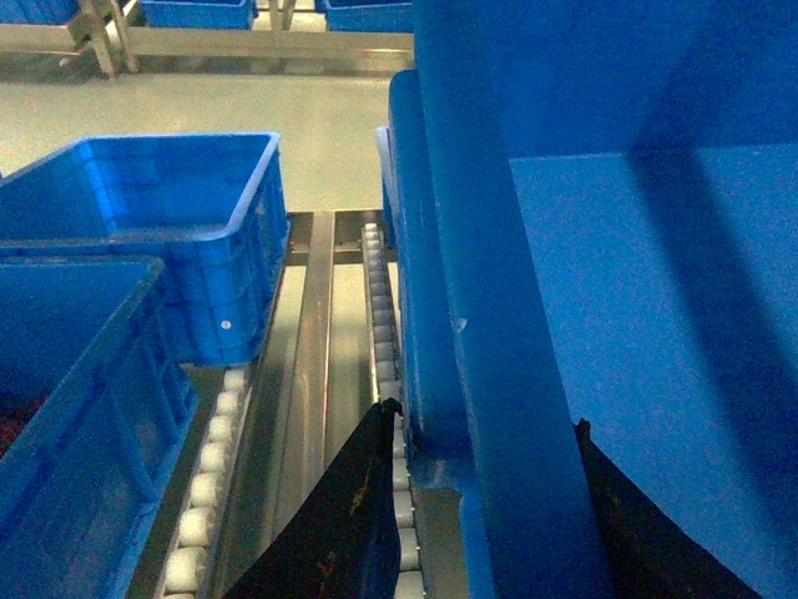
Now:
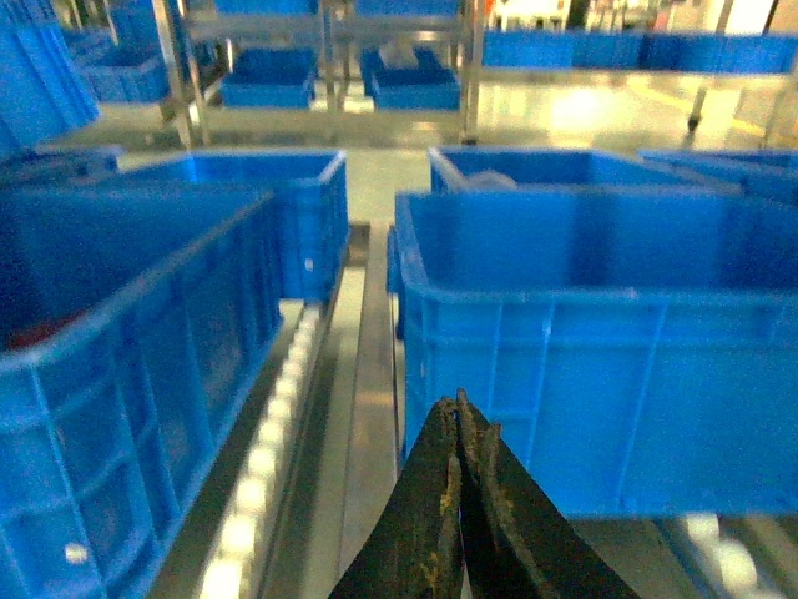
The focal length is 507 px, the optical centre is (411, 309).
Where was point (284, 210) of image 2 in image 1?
[186, 267]
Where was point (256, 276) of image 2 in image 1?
[144, 387]
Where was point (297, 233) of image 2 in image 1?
[206, 292]
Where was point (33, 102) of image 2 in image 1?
out of view
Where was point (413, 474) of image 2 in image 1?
on the gripper
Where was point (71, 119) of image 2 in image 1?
out of view
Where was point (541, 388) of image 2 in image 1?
out of view
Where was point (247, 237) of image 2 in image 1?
[119, 358]
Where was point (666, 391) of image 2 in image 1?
out of view
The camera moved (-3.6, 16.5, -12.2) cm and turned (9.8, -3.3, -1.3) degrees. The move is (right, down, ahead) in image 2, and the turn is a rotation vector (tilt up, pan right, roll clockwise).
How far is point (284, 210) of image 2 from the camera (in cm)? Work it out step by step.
Match in image 1: (186, 267)
Lens distortion: small
With the camera's turn undone = (186, 267) rotated by (-9.8, 3.3, 1.3) degrees = (220, 349)
Disparity in y = 349 - 210 = 139 px
Pixels from centre = 349 - 309 = 40 px
Depth = (focal length * move down - pixels from centre * move ahead) / disparity = (507 * 16.5 - 40 * (-12.2)) / 139 = (8365.5 - (-488)) / 139 = 8853.5 / 139 = 63.7 cm
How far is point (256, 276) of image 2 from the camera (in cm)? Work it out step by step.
Match in image 1: (144, 387)
Lens distortion: small
With the camera's turn undone = (144, 387) rotated by (-9.8, 3.3, 1.3) degrees = (168, 469)
Disparity in y = 469 - 276 = 193 px
Pixels from centre = 469 - 309 = 160 px
Depth = (focal length * move down - pixels from centre * move ahead) / disparity = (507 * 16.5 - 160 * (-12.2)) / 193 = (8365.5 - (-1952)) / 193 = 10317.5 / 193 = 53.5 cm
